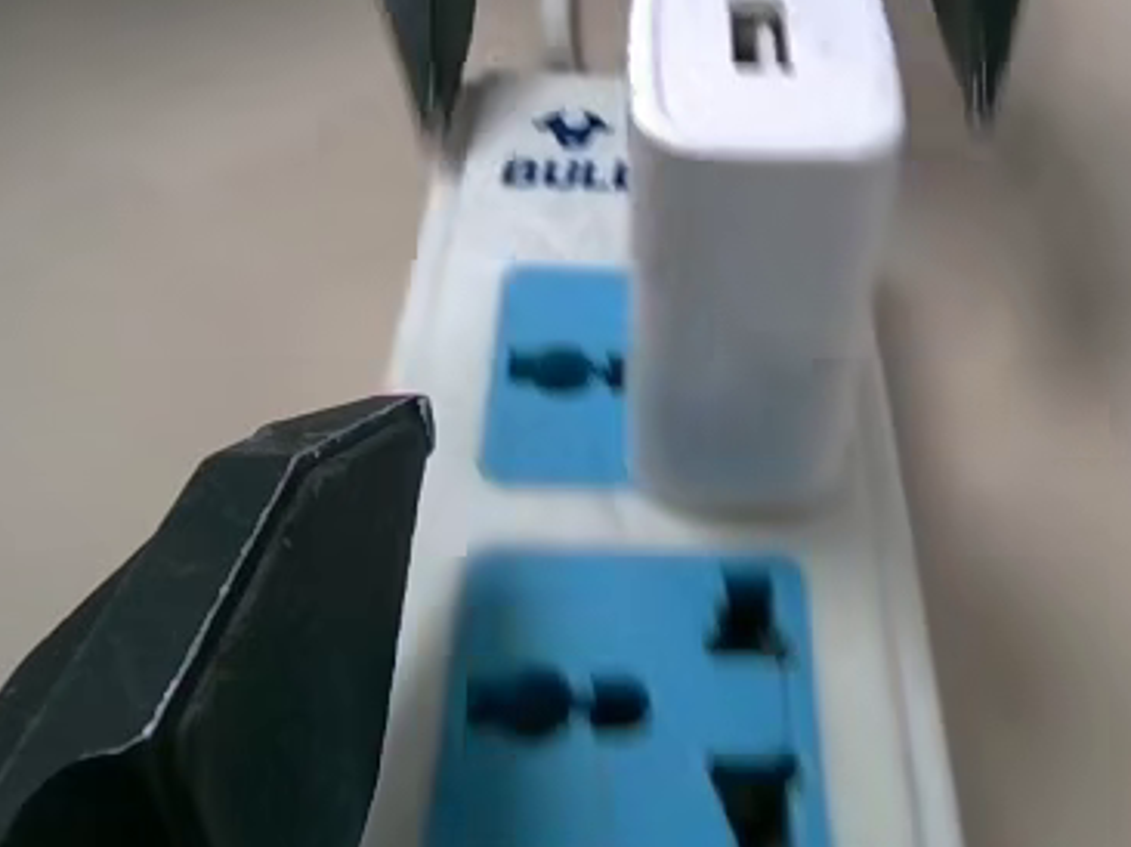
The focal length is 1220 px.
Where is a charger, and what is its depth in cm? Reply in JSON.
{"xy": [764, 69], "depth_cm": 10.7}
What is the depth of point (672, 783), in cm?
10.2
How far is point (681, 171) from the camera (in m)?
0.100
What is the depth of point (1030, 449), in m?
0.172
